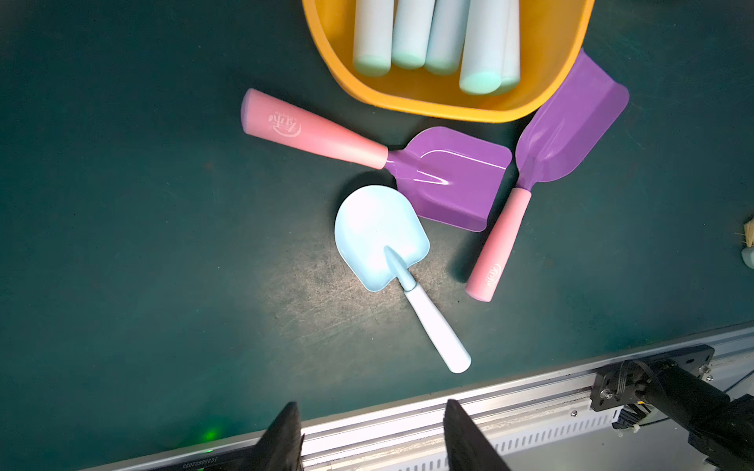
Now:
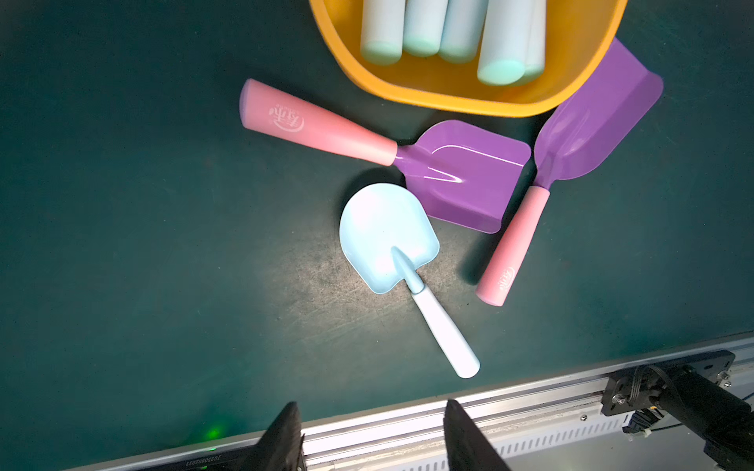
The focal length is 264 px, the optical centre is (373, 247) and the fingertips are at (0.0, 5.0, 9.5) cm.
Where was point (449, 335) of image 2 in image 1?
[442, 332]
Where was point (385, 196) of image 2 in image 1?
[377, 197]
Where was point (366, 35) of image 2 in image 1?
[358, 49]
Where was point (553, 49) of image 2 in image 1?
[527, 63]
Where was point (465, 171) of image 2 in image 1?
[452, 174]
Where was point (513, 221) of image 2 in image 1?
[498, 221]
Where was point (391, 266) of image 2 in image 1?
[384, 265]
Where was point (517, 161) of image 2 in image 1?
[500, 164]
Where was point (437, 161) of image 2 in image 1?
[426, 164]
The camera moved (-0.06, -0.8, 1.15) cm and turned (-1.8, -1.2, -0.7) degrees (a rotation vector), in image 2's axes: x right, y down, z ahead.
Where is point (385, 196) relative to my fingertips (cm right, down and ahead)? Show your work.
In image 1: (377, 197)
Lens distortion: small
Without the rotation = (377, 197) rotated by (1.8, 1.2, 0.7) degrees = (383, 188)
Disparity in y = 188 - 196 = -8 px, too small to triangulate
Depth ≈ 20.6 cm
Right of the camera ≈ 0.9 cm
Down from the camera ≈ -3.7 cm
From the fingertips = (right, down, depth) - fingertips = (0.9, -3.7, 20.6) - (0.0, 5.0, 9.5) = (0.9, -8.7, 11.1) cm
Between the fingers? no
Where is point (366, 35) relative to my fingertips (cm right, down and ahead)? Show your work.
In image 1: (358, 49)
Lens distortion: small
Without the rotation = (358, 49) rotated by (1.8, 1.2, 0.7) degrees = (366, 36)
Disparity in y = 36 - 35 = 1 px, too small to triangulate
Depth ≈ 15.5 cm
Right of the camera ≈ -0.4 cm
Down from the camera ≈ -11.7 cm
From the fingertips = (right, down, depth) - fingertips = (-0.4, -11.7, 15.5) - (0.0, 5.0, 9.5) = (-0.4, -16.7, 6.0) cm
Between the fingers? no
